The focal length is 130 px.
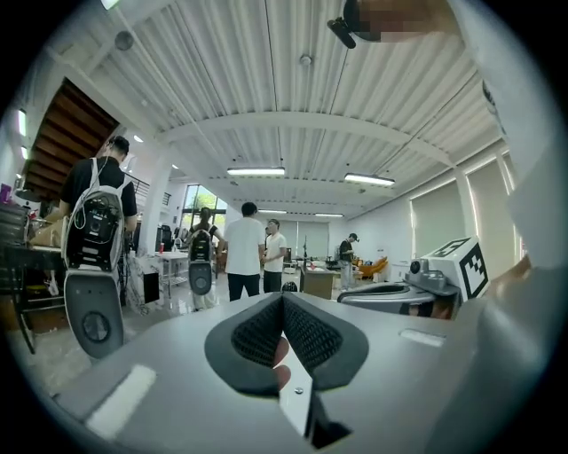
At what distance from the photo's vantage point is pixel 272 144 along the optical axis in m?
2.19

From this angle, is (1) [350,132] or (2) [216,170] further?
(2) [216,170]

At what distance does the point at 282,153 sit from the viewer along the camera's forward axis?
2.43m

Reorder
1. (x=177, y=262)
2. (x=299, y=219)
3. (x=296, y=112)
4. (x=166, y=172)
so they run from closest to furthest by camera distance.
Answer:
1. (x=296, y=112)
2. (x=166, y=172)
3. (x=177, y=262)
4. (x=299, y=219)

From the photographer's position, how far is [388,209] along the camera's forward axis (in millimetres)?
3896

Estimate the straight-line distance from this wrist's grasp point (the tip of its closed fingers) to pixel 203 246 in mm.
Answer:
1883

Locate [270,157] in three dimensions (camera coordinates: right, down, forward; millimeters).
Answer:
(-285, -1414, 2553)

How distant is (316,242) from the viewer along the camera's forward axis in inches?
195.82

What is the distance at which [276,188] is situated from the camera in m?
3.99

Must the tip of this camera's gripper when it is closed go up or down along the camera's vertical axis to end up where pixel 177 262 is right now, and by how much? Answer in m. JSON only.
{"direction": "down", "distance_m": 0.705}

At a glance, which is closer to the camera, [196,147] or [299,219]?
[196,147]

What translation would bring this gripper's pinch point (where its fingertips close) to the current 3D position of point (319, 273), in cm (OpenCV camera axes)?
(55.0, 70.6, 193.8)

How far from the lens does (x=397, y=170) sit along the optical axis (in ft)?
7.92

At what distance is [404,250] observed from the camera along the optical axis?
3106 millimetres

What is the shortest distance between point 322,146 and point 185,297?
3770 mm

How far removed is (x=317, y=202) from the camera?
4952 millimetres

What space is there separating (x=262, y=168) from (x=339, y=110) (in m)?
1.63

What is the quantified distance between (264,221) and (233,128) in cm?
356.4

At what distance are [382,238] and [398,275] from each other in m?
1.63

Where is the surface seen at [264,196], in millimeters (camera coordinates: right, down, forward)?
(-693, -1080, 4711)

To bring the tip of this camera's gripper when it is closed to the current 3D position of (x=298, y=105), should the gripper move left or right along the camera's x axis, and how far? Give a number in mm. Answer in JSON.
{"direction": "right", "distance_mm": 177}

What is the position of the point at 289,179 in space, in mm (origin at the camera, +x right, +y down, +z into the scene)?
(147, -1250, 3449)

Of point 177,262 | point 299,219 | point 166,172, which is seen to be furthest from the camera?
point 299,219

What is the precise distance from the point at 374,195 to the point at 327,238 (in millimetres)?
2270

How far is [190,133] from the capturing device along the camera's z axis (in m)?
1.56

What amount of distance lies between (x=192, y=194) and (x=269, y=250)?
16.632ft

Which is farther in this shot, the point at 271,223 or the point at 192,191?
the point at 192,191
